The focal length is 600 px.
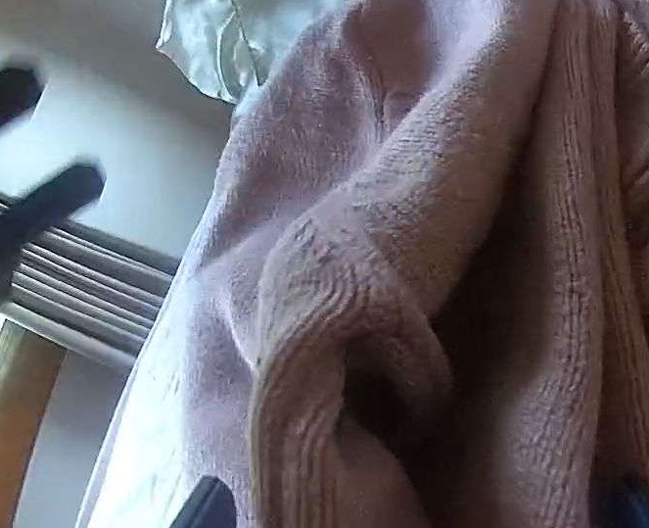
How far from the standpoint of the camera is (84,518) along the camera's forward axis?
88.7cm

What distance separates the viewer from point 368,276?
0.119 meters

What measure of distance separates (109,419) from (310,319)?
1622 mm

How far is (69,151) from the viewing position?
6.314ft

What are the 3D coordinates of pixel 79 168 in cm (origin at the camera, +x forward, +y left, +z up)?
(21.1, 9.2, 3.7)

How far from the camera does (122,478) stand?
72.7 cm

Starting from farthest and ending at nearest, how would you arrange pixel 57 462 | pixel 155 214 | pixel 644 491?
pixel 155 214 > pixel 57 462 > pixel 644 491

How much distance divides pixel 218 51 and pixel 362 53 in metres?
0.963

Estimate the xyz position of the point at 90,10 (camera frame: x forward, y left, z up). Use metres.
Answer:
(2.178, 0.981, 1.041)

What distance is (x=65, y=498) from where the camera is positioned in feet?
4.667

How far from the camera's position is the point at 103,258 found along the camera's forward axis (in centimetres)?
161.7

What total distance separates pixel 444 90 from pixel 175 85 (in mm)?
2315

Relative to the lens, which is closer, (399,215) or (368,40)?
(399,215)

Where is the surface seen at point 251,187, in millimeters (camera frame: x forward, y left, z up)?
(255, 32, 33)

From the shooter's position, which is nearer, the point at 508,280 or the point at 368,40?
the point at 508,280

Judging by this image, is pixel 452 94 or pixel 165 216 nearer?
pixel 452 94

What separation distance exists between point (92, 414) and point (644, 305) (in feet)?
5.398

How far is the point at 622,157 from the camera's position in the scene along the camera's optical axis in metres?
0.144

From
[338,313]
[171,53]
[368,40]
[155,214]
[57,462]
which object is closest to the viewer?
[338,313]

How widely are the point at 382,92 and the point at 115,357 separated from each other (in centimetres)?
145.6

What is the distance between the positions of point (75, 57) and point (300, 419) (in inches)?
93.93

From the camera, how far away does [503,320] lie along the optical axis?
0.131 metres

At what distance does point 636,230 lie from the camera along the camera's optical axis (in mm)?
136
